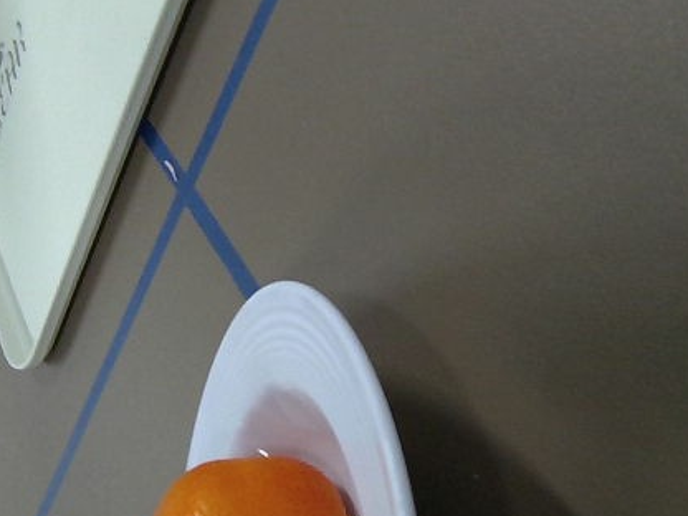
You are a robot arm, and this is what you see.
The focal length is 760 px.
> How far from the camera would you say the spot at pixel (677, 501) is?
Estimated at 17.8cm.
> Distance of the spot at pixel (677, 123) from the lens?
Around 18.7cm.
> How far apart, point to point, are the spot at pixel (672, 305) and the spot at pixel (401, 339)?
I'd say 8.9cm.
